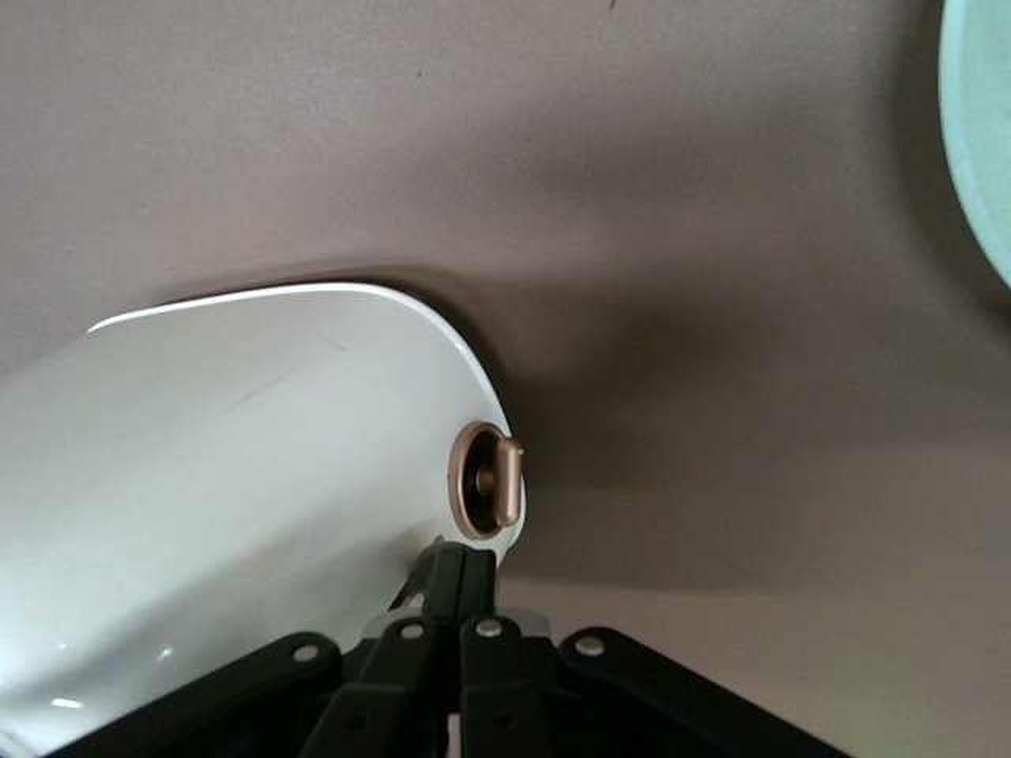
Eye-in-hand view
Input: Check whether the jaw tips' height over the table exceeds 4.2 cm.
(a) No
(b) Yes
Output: (b) Yes
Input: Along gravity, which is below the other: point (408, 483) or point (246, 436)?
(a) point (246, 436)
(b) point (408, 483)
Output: (b) point (408, 483)
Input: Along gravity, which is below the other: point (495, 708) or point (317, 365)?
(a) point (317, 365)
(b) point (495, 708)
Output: (a) point (317, 365)
